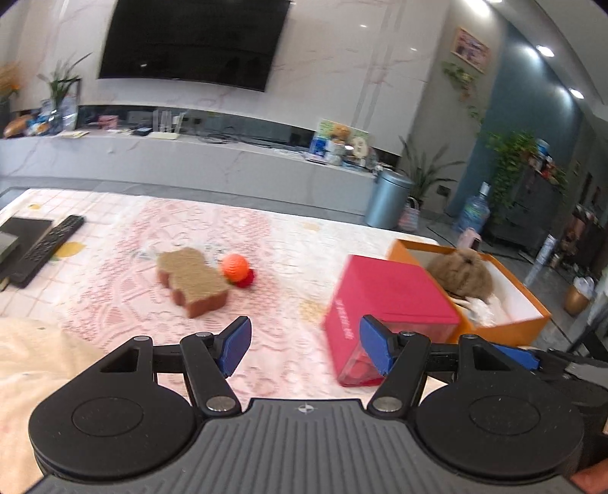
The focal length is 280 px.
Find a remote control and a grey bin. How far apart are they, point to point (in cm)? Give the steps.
Remote control: at (66, 225), depth ≈ 39.5 cm
Grey bin: at (391, 191), depth ≈ 176.4 cm
Difference in the image plane ≈ 108.0 cm
Depth difference = 176.4 - 39.5 = 136.9 cm
Distance = √(difference in the image plane² + depth difference²) = √(108.0² + 136.9²) = 174.4 cm
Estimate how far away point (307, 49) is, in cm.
153.8
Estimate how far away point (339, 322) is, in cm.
34.0
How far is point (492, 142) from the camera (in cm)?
205.2
